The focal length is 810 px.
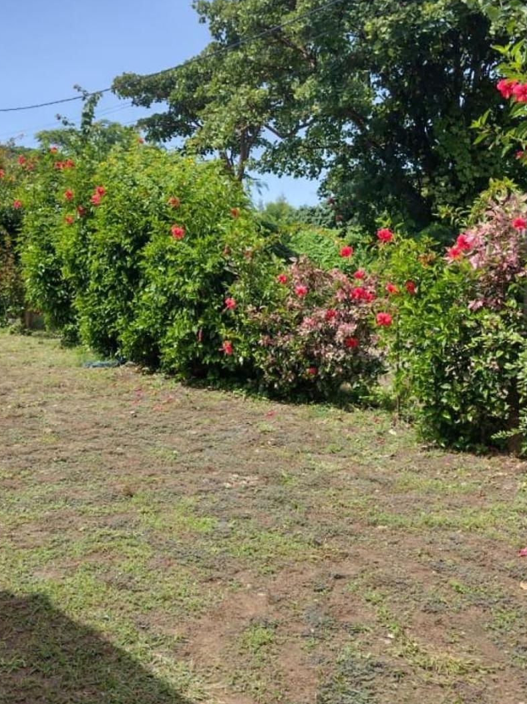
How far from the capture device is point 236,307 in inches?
281

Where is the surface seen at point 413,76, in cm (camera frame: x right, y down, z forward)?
(308, -563, 1614)

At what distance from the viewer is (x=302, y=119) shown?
16.6 m

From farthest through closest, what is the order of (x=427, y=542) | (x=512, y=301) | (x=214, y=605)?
(x=512, y=301) > (x=427, y=542) > (x=214, y=605)

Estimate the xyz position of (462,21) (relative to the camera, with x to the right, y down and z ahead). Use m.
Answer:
(3.49, -5.79, 13.74)

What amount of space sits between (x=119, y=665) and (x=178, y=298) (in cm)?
513

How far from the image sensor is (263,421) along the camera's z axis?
6402mm

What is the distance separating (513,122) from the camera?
1420 centimetres

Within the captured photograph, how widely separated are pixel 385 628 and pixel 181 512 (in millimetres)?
1497

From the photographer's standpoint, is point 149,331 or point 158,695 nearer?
point 158,695

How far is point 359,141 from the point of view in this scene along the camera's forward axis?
56.9 ft

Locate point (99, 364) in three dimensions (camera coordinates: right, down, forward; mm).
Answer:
(-1802, 132, 8915)

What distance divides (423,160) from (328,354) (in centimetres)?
1173

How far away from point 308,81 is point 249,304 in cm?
947

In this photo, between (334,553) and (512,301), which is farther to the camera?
(512,301)

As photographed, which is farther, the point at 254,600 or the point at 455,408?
the point at 455,408

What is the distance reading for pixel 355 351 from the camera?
6739 millimetres

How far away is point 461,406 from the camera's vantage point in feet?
17.6

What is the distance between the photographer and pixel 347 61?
49.3 feet

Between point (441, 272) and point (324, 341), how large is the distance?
1569 millimetres

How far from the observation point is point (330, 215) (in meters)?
19.6

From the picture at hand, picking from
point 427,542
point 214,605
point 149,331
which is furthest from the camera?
point 149,331

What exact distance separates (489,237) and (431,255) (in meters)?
0.46
